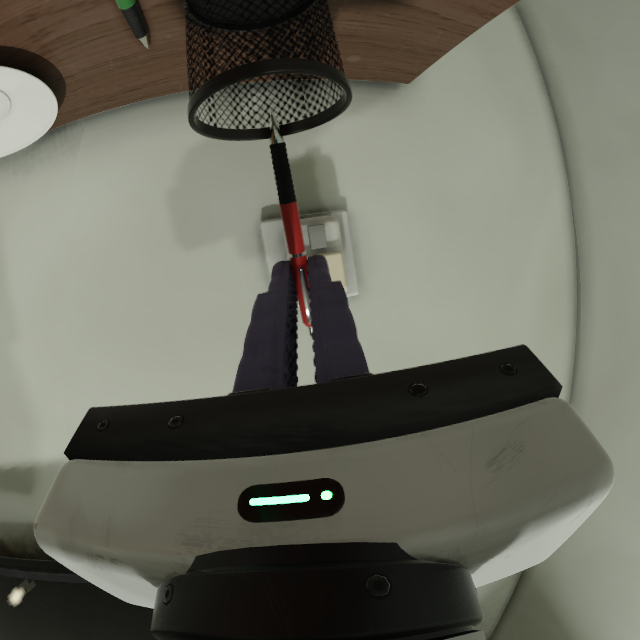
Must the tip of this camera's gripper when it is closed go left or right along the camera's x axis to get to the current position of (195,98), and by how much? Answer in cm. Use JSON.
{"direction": "left", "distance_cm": 4.2}

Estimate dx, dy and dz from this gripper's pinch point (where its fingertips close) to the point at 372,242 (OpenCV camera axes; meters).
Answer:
(0.064, -0.050, 0.120)

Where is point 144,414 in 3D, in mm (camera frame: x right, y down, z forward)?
(-46, 25, 77)

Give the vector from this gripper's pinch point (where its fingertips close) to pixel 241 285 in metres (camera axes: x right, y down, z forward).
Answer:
(-0.061, -0.004, 0.093)

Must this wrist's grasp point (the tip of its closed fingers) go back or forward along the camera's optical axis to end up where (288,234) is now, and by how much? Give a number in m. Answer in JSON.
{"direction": "back", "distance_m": 0.023}

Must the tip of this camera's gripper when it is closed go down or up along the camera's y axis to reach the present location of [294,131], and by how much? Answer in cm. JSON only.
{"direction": "up", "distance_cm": 8.6}

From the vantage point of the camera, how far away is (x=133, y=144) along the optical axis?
0.811 feet

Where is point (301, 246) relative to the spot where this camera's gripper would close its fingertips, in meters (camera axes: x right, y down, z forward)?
(0.001, -0.015, -0.018)

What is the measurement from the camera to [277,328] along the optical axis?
0.129 metres

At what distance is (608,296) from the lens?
1.231 feet

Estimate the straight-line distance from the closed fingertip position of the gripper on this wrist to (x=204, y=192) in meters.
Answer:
0.146

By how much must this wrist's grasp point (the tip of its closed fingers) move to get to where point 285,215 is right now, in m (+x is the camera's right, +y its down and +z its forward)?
(-0.008, -0.030, -0.029)

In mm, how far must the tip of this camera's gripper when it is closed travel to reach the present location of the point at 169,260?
146

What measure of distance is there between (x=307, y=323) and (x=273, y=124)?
0.122 meters

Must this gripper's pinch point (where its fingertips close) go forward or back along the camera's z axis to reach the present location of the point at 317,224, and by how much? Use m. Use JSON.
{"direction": "forward", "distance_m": 0.061}

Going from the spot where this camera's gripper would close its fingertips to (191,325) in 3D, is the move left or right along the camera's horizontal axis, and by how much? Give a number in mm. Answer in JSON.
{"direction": "left", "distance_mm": 108}

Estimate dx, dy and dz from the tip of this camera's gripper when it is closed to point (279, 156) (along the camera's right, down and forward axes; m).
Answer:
(-0.010, -0.059, -0.046)

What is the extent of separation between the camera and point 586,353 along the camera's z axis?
17.06 inches
